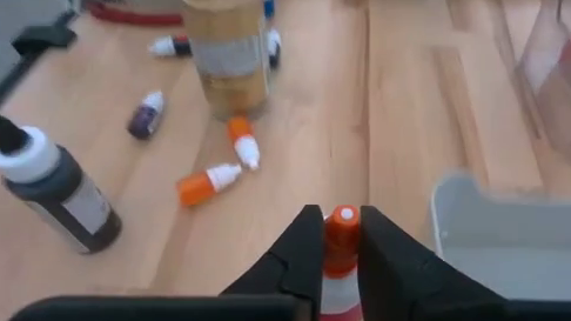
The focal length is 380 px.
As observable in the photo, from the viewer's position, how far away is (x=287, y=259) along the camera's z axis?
72 millimetres

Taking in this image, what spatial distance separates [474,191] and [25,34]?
459 millimetres

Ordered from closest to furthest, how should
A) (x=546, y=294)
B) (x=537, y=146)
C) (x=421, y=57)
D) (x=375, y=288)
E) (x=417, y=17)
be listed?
(x=375, y=288) < (x=546, y=294) < (x=537, y=146) < (x=421, y=57) < (x=417, y=17)

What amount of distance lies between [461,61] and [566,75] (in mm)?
99

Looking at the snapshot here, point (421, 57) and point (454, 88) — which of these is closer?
point (454, 88)

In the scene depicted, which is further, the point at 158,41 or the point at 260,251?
the point at 158,41

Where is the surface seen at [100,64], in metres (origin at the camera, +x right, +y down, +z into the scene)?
(-0.186, -0.098, 0.394)

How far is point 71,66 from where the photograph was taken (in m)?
0.393

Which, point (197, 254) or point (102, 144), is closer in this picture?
point (197, 254)

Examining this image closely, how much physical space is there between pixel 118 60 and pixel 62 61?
5.7cm

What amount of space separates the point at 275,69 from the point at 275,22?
8.2 centimetres

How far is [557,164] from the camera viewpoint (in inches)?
11.51

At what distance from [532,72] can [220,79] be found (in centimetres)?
30.2

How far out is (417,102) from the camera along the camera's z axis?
0.340 metres

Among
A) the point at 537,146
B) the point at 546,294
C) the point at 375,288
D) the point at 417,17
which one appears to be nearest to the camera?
the point at 375,288

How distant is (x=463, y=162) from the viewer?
11.72 inches

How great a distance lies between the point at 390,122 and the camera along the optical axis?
0.327 metres

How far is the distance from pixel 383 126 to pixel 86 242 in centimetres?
23.9

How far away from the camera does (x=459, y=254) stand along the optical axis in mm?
248

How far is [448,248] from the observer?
251 mm

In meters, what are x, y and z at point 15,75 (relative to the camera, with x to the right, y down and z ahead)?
(-0.265, -0.084, 0.388)

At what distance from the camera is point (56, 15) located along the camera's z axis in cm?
48.5

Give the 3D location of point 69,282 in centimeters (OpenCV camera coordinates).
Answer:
(-13.9, 7.9, 25.4)
